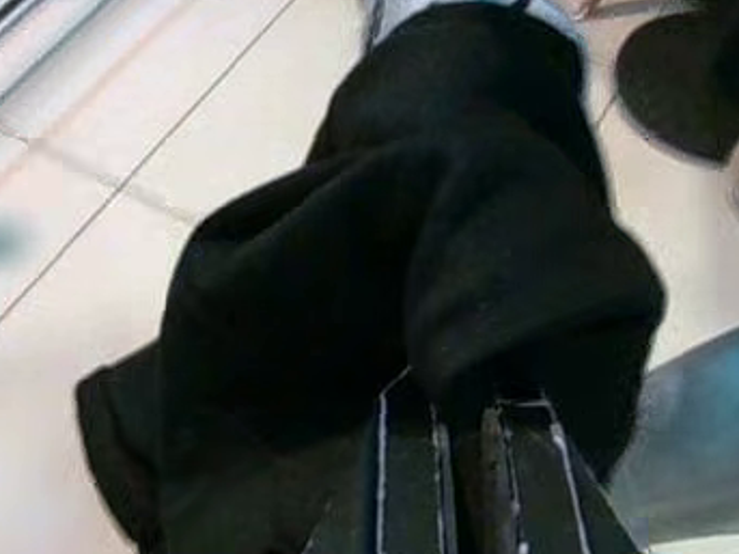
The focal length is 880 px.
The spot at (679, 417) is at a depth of 39 cm.
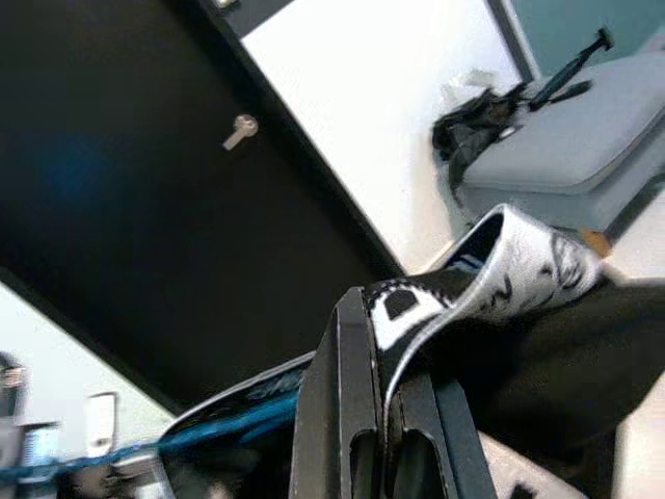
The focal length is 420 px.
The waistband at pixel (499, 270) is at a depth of 8 cm.
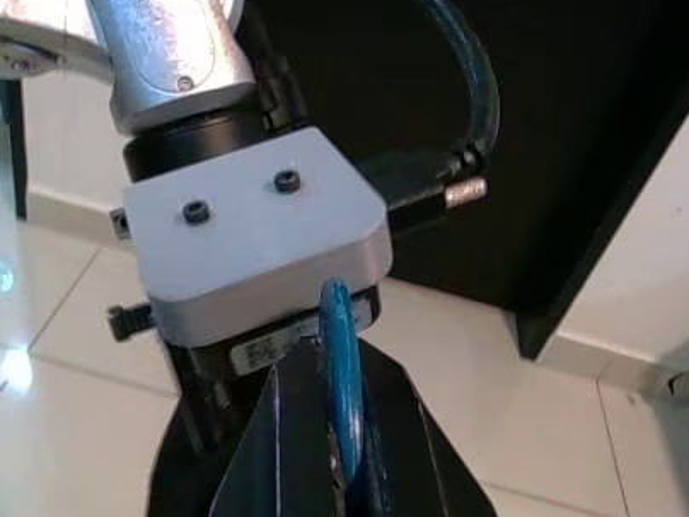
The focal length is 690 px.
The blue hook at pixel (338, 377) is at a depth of 8 cm.
